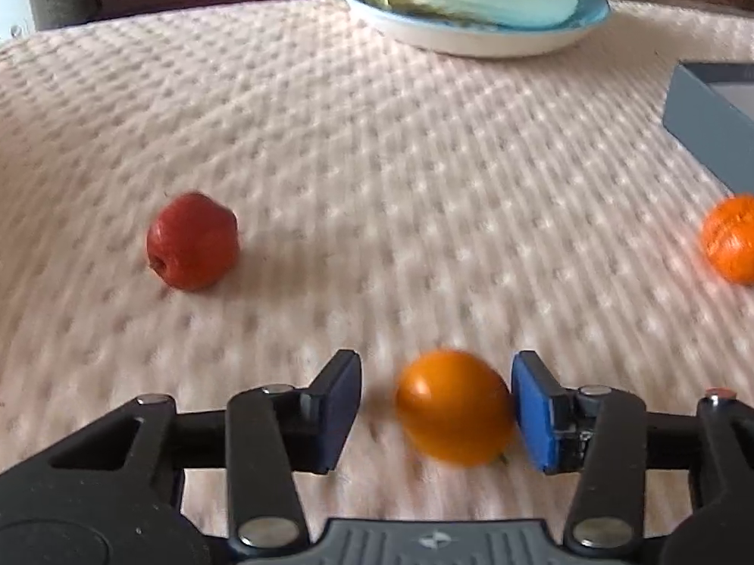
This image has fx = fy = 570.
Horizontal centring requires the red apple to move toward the right.
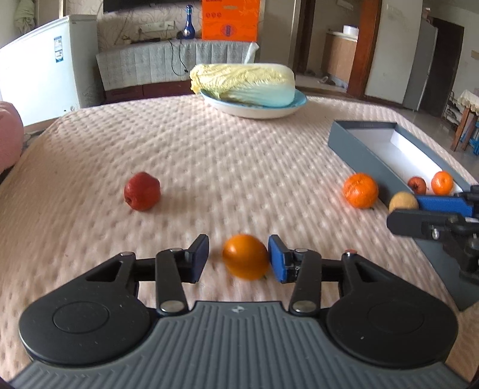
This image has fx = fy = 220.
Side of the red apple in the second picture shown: left.
